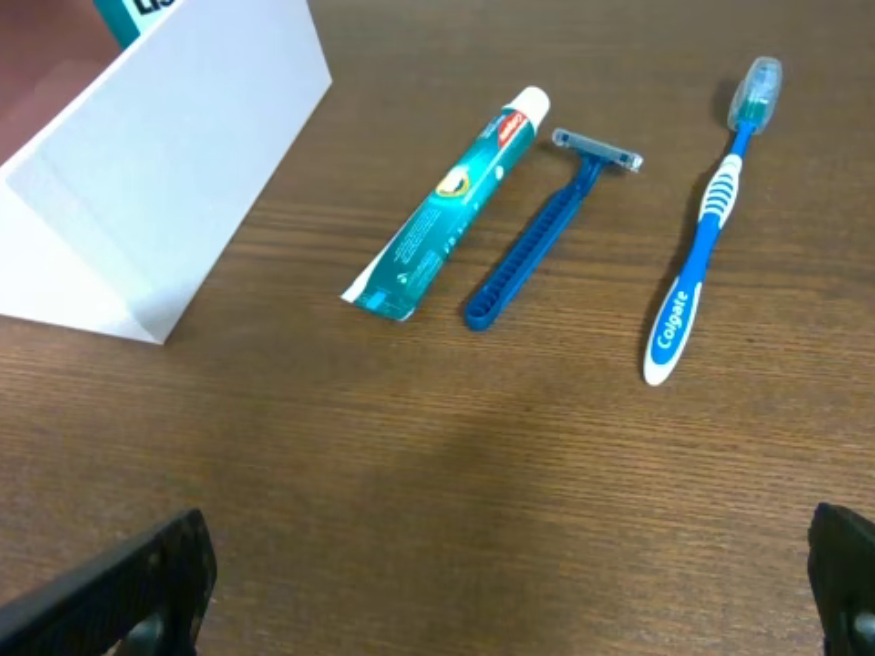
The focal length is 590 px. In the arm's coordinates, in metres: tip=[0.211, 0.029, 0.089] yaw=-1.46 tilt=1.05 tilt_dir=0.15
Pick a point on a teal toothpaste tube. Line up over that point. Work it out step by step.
Teal toothpaste tube: at (389, 288)
Where the gripper would land: (518, 638)
Error right in the picture: about -0.051 m
Error up in the picture: about 0.128 m
Picture right, in the arm's axes = (cos(yaw), sin(yaw)) = (cos(-1.46), sin(-1.46)) = (0.111, -0.994)
Picture up, in the arm's axes = (-sin(yaw), cos(yaw)) = (0.994, 0.111)
Move = error right * picture right + error up * picture up = -0.051 * (0.111, -0.994) + 0.128 * (0.994, 0.111) = (0.122, 0.065) m
Goal = tip + move = (0.211, 0.029) + (0.122, 0.065) = (0.333, 0.094) m
Distance to move = sqrt(0.122^2 + 0.065^2) = 0.138 m
Lined up before the move (within 0.02 m)? 0.138 >= 0.02, so no
